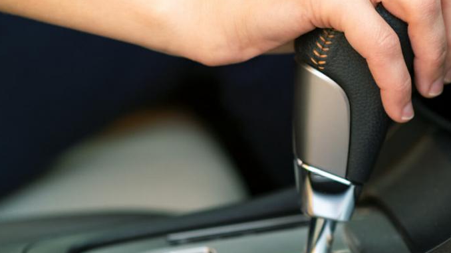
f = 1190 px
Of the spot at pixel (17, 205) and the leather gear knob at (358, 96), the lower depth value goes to the leather gear knob at (358, 96).
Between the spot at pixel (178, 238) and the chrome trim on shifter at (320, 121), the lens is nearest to the chrome trim on shifter at (320, 121).
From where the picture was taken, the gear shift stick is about 57.6 cm away.
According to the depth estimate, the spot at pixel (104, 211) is 77.7 cm from the camera.
